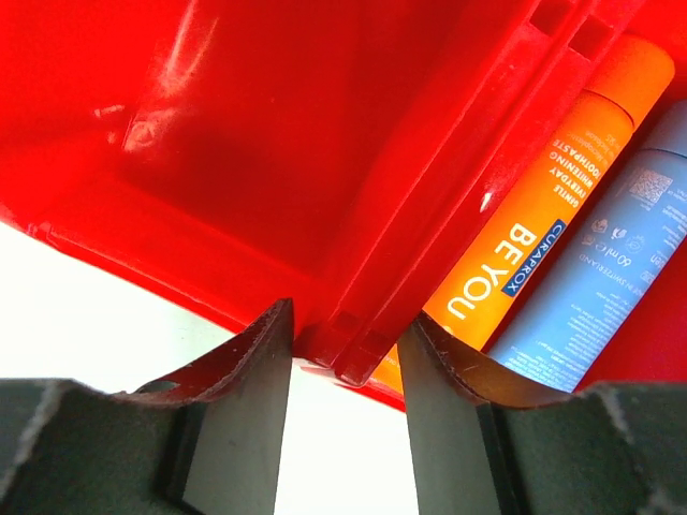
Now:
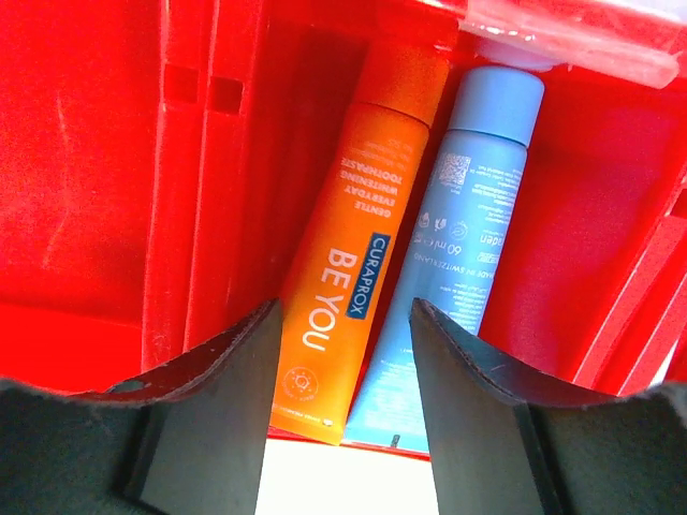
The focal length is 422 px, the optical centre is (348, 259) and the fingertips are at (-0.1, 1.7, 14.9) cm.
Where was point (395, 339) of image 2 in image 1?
[533, 329]
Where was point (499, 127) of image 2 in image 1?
out of view
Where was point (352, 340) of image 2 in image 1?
[493, 315]
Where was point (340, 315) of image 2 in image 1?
[496, 289]
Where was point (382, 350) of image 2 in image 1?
[517, 335]
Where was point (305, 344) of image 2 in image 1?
[448, 309]
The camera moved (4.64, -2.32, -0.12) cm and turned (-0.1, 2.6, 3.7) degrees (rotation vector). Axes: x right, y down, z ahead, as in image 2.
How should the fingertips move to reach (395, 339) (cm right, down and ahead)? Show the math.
Same point in image 1: (533, 329)
Lens distortion: small
Corrected for the turn = (533, 329) rotated by (0.1, -2.6, -3.7) degrees = (515, 316)
Disparity in x = 515 - 395 = 120 px
Pixels from centre = 515 - 348 = 167 px
Depth = (focal length × move right - pixels from centre × move ahead) / disparity = (422 × 4.64 - 167 × (-0.12)) / 120 = (1958.08 - (-20.04)) / 120 = 1978.12 / 120 = 16.5 cm
Right of the camera = (x - centre x) × depth / focal length = (395 - 348) × 16.5 / 422 = 1.8 cm
Down from the camera = (y - centre y) × depth / focal length = (339 - 259) × 16.5 / 422 = 3.1 cm
Offset = (right, down, depth) - fingertips = (1.8, 3.1, 16.5) - (-0.1, 1.7, 14.9) = (1.9, 1.4, 1.6) cm
Is that point where the fingertips would close? no
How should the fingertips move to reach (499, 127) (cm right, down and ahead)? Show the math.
Same point in image 1: out of view, so can't triangulate
Estimated depth ≈ 13.8 cm
Right of the camera = (x - centre x) × depth / focal length = (499 - 348) × 13.8 / 422 = 4.9 cm
Down from the camera = (y - centre y) × depth / focal length = (127 - 259) × 13.8 / 422 = -4.3 cm
Offset = (right, down, depth) - fingertips = (4.9, -4.3, 13.8) - (-0.1, 1.7, 14.9) = (5.0, -6.0, -1.1) cm
Is that point where the fingertips would close? no
